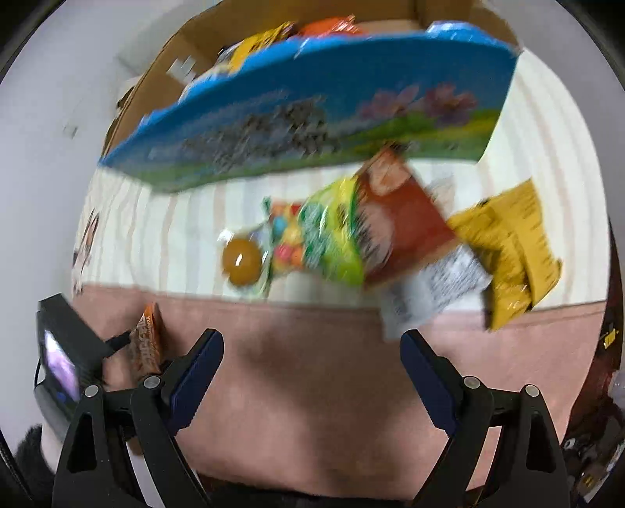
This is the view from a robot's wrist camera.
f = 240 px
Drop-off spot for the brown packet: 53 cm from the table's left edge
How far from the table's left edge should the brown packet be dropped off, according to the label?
The label says 53 cm from the table's left edge.

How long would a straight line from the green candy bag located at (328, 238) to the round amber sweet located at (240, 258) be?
About 6.7 cm apart.

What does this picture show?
A robot gripper's two black fingers reach over a round surface with several wrapped sweets and packets lying in front of an open cardboard box.

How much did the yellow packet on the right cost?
The photo doesn't show its price, so I can't tell.

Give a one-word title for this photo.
Sweets

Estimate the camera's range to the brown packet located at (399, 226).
It's 12.2 cm away.

